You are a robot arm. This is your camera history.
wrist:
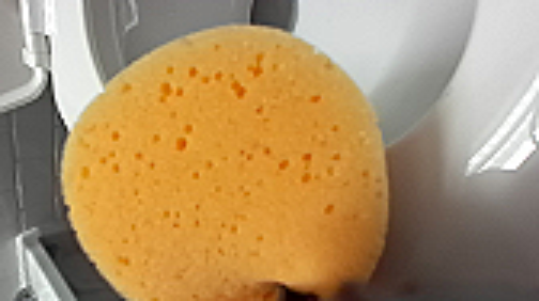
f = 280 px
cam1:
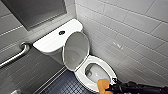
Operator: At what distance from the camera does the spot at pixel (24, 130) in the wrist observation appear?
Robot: Roughly 62.4 centimetres.
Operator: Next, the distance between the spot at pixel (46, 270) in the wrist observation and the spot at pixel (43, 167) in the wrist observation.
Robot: Roughly 27.3 centimetres.
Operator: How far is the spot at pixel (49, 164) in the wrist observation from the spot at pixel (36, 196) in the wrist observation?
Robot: Roughly 9.8 centimetres.
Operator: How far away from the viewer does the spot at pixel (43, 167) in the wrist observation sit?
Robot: Roughly 70.1 centimetres.
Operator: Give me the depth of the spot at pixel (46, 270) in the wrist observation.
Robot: Roughly 72.9 centimetres.
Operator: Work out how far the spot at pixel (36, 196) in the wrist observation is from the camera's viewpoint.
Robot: Roughly 72.6 centimetres.
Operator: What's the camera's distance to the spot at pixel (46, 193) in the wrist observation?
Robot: Roughly 74.2 centimetres.
